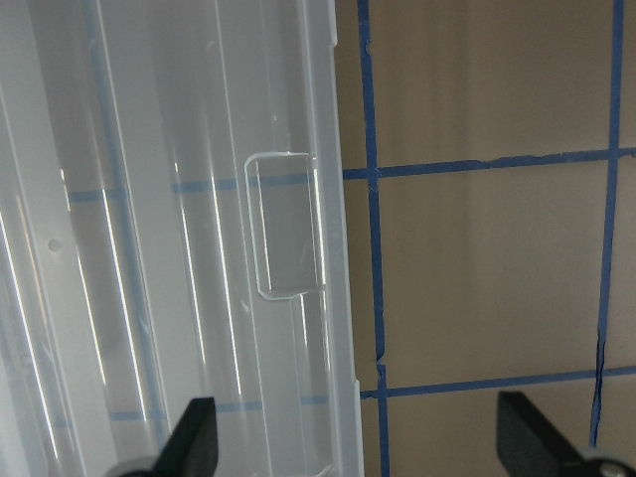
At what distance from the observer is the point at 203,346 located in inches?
18.86

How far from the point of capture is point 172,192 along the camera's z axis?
0.442 m

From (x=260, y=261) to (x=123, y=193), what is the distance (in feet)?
0.477

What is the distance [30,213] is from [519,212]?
47.4cm

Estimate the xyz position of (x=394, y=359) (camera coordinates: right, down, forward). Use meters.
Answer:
(0.079, 0.128, 0.492)

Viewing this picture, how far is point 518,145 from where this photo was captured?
0.446 meters

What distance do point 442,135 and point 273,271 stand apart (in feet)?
0.693

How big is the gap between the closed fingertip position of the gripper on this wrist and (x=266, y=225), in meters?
0.309

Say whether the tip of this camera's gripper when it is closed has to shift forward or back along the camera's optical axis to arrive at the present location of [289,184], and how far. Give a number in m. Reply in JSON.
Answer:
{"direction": "forward", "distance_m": 0.285}

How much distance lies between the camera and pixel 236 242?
45.6 centimetres

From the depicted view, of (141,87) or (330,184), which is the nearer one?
(330,184)

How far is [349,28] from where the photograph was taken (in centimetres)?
41.5

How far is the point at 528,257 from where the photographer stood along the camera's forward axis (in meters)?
0.472

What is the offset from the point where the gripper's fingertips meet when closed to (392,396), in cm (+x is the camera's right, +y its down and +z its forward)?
(6.6, 11.3, 34.1)

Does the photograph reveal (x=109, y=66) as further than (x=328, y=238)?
Yes

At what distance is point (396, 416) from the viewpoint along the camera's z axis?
50.8 cm

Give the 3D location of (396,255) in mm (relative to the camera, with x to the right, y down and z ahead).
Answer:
(77, 17, 466)

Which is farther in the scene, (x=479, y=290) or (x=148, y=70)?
(x=479, y=290)

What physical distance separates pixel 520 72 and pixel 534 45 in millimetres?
26

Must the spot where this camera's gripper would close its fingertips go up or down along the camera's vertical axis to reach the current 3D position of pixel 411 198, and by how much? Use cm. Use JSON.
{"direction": "up", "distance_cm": 9.7}

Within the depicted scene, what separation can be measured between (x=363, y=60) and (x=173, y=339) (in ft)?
1.090

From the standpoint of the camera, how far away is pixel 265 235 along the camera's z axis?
0.456 metres

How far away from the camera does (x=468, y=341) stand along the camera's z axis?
49.0 cm

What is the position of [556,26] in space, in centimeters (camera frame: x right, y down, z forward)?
(21.7, -19.5, 42.3)

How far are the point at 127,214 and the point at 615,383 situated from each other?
0.549m
